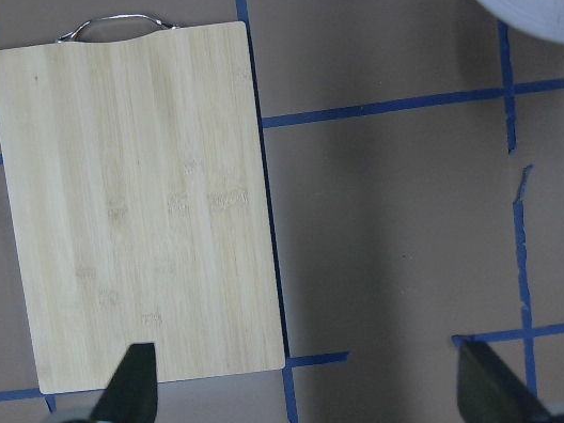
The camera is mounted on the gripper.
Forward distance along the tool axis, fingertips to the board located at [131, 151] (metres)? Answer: Along the gripper's pointing direction, the board located at [131, 151] lies ahead of the fingertips by 0.312 m.
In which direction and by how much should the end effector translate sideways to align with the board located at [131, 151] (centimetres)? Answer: The lateral move that lines the hand up with the board located at [131, 151] is 14.0 cm to the left.
